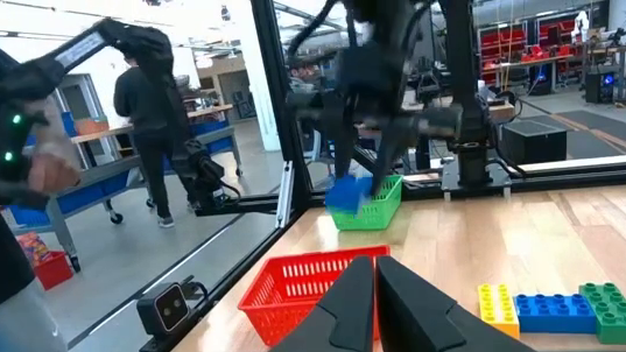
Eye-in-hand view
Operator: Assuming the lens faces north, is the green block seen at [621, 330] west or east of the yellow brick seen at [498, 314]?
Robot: East.
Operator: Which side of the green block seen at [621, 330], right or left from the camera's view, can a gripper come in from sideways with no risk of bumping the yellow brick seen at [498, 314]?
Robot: Right.
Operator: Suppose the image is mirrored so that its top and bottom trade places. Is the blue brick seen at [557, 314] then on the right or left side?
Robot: Right.
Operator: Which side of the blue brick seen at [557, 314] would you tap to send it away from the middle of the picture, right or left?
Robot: Left.
